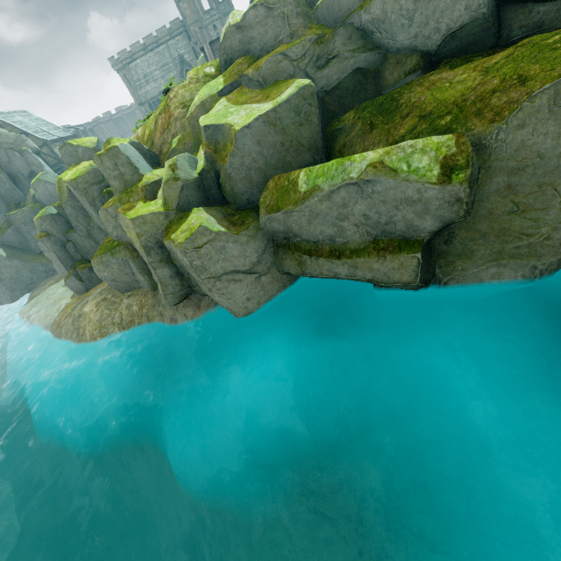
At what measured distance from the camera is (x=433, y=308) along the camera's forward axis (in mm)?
9609

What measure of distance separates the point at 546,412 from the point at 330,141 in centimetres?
1112

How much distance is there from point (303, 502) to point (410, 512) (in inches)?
145

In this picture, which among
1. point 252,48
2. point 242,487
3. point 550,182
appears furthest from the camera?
point 252,48

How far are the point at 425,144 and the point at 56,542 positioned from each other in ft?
85.3

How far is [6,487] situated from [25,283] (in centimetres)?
2077

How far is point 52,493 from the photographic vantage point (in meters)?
16.9

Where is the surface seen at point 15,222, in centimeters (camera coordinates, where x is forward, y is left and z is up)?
(3091, 2922, 642)

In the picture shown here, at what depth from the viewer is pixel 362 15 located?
10.7m

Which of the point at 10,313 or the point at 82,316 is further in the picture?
the point at 10,313

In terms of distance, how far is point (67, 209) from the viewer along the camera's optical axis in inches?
714

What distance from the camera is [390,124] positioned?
927cm

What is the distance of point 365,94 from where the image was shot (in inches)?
458

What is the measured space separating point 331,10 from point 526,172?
10.5m

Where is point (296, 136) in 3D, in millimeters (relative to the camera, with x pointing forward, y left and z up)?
(10297, -595, 5293)

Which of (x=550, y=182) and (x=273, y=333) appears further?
(x=273, y=333)

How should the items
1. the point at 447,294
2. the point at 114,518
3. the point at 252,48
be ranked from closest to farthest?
the point at 447,294
the point at 252,48
the point at 114,518

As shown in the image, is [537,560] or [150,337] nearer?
[537,560]

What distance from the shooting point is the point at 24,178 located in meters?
34.1

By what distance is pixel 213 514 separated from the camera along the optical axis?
10.9 meters

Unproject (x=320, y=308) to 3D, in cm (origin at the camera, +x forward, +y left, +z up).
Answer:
(1218, -173, -124)

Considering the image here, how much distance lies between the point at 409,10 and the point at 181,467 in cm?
1874

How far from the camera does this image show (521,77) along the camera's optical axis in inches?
276
